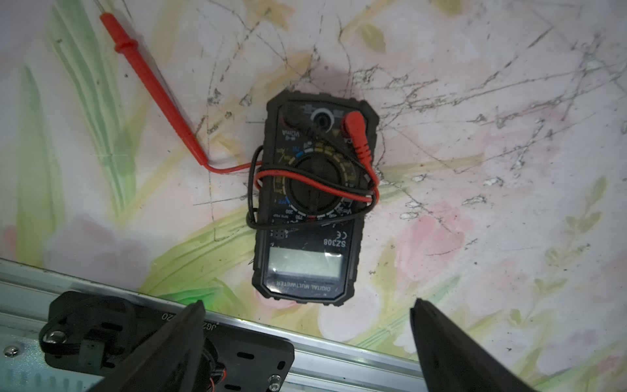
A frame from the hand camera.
In the wrist camera image, the vertical offset of the red probe at (152, 85) from the gripper's pointing line is 8.1 cm up.
In the wrist camera image, pointing straight at the black multimeter at (312, 200) requires the gripper to move up.
Relative to the gripper, the red probe at (152, 85) is on the left.
Taken left-right from the claw, the black multimeter at (312, 200) is located 0.2 cm to the right.
